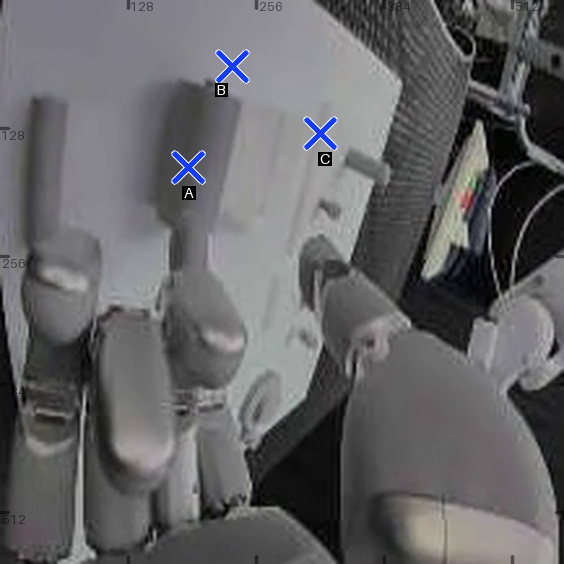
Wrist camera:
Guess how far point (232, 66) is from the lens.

18.5 cm

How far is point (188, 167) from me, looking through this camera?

15.9 cm

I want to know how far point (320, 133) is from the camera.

27.5 cm

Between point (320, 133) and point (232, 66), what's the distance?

10.8 cm

